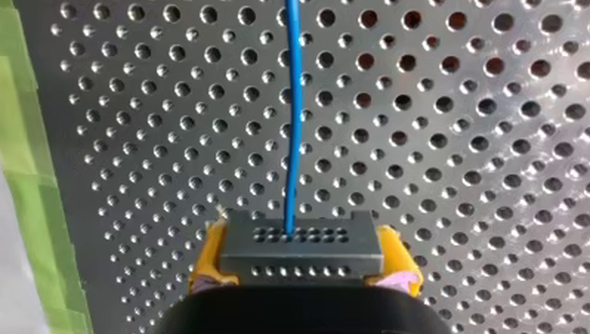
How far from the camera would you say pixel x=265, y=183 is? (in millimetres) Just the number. 269
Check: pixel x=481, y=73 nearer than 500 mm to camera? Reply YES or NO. YES
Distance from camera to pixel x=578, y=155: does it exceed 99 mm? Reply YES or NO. YES
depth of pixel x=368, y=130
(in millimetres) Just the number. 240
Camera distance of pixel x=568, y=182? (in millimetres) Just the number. 232
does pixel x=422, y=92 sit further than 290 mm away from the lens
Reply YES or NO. NO
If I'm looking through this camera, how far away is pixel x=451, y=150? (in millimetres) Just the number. 236
